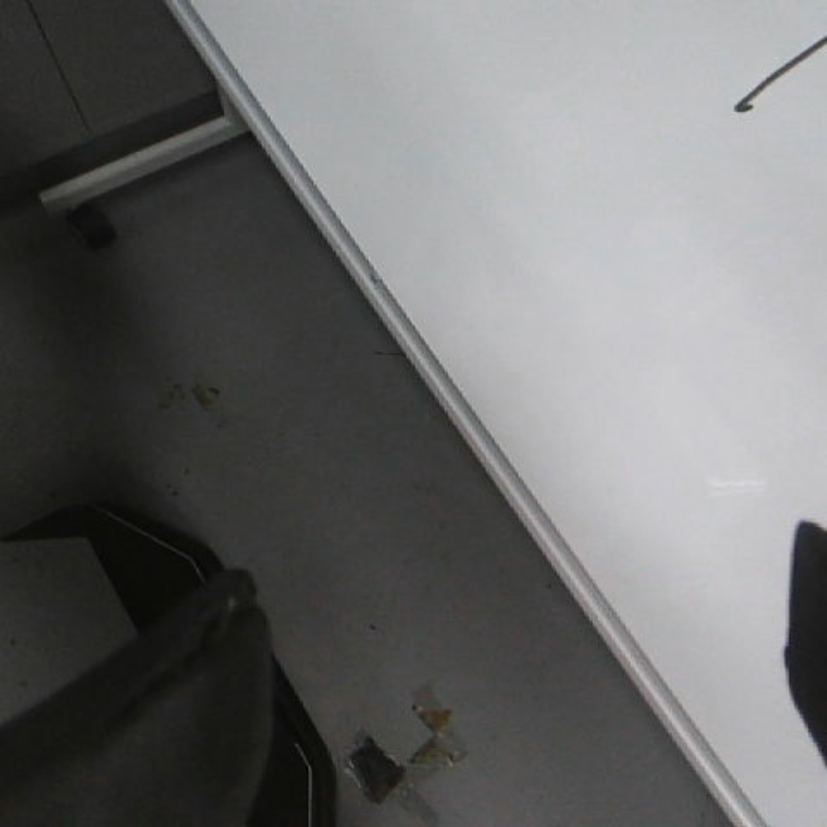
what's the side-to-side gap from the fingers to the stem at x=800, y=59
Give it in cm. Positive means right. 11.1
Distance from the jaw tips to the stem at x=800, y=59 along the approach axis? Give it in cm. 26.4
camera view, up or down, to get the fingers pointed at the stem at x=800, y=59 up
